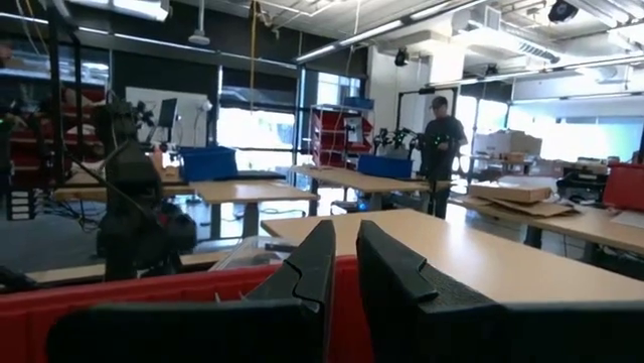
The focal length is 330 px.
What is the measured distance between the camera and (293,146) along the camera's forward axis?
5283 millimetres

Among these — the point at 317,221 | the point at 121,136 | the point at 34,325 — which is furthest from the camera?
the point at 317,221

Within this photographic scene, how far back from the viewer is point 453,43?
204.99 inches

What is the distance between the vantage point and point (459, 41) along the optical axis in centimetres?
519.8

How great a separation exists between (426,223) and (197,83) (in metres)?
4.24

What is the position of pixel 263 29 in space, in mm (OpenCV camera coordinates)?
(-865, -2249, 4961)

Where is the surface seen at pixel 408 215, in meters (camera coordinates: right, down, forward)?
(0.373, 0.159, 1.384)

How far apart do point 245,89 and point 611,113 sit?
218.14 inches

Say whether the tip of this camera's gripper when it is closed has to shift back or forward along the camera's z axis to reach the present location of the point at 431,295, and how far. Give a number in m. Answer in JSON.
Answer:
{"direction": "back", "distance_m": 0.049}

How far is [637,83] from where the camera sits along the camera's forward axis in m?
4.77

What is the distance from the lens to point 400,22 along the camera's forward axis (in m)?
4.01

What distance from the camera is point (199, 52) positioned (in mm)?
4590

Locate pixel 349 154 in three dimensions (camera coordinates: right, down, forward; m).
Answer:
(0.429, -0.331, 4.740)

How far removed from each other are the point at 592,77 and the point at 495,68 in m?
1.37

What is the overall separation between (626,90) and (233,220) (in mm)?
5835

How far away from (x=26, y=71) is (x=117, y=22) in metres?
1.18

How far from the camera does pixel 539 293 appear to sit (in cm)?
71.9

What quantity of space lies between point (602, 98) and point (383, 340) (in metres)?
6.60

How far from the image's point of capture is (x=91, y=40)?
401.1 cm

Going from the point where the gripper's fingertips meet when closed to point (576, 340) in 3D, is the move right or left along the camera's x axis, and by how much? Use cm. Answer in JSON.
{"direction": "right", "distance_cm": 1.7}

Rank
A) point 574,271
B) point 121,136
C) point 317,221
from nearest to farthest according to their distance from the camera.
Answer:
point 121,136
point 574,271
point 317,221

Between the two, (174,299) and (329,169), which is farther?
(329,169)

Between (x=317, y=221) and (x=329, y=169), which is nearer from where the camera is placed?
(x=317, y=221)

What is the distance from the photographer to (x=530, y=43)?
464.5cm

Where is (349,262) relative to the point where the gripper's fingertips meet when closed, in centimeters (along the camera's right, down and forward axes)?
(2.8, 9.2, 31.6)

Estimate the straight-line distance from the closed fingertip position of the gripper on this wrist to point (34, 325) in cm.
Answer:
34.6

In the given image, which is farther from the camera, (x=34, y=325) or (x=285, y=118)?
(x=285, y=118)
